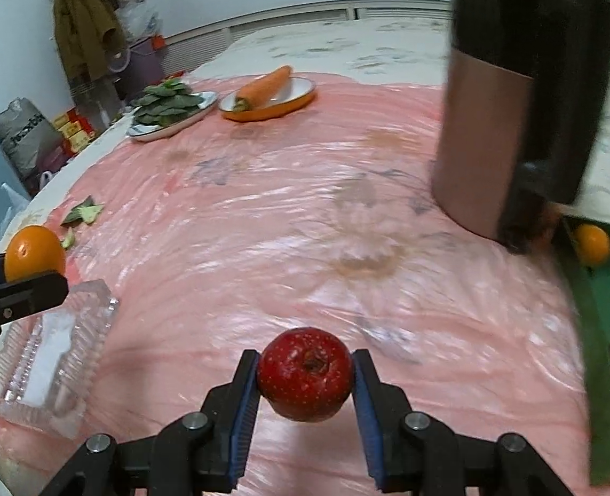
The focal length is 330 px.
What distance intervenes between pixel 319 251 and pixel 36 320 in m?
0.324

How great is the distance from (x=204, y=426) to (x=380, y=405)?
4.9 centimetres

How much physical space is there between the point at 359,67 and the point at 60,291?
0.686m

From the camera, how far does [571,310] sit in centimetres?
18.3

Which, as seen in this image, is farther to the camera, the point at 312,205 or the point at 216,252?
the point at 312,205

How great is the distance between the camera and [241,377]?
0.097m

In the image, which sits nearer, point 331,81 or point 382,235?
point 382,235

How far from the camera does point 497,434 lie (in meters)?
0.133

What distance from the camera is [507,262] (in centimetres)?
23.5

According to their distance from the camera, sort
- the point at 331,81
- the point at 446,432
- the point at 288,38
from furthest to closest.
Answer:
the point at 288,38
the point at 331,81
the point at 446,432

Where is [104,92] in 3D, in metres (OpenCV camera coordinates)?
(-1.228, -0.989, 1.586)

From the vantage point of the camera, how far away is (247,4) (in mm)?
1609

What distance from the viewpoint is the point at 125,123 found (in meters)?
0.681

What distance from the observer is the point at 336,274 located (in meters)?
0.242

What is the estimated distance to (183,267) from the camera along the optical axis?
0.905 ft

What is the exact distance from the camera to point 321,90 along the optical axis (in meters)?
0.538

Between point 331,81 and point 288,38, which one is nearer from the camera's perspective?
point 331,81

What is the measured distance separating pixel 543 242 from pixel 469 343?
14.4cm

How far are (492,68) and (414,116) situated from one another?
0.239 metres

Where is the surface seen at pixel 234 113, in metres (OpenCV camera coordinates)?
(-0.114, -0.220, 0.495)

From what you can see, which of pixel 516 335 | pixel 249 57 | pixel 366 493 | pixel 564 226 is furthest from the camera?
pixel 249 57

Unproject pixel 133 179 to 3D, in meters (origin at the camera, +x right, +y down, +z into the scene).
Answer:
(-0.247, -0.103, 0.421)

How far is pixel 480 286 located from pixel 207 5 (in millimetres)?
2272
